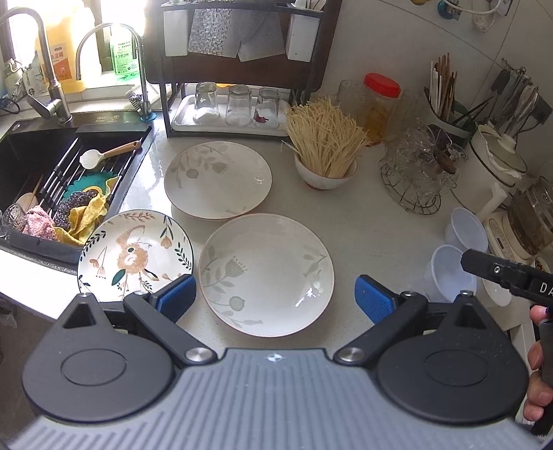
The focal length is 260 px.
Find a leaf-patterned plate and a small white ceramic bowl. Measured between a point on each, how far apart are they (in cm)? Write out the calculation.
Leaf-patterned plate: pixel (268, 272), depth ≈ 36.5 cm
Small white ceramic bowl: pixel (314, 180), depth ≈ 43.0 cm
Offset across the image ≈ 16.0 cm
Depth offset = 43.0 - 36.5 = 6.5 cm
Distance = sqrt(offset across the image^2 + depth offset^2) = sqrt(16.0^2 + 6.5^2) = 17.3 cm
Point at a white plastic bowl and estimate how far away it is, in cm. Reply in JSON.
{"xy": [465, 233], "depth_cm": 46.6}
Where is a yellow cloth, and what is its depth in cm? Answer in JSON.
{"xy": [87, 217], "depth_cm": 42.1}
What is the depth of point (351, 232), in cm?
43.9
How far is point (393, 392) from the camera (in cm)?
4.2
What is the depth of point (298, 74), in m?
0.474
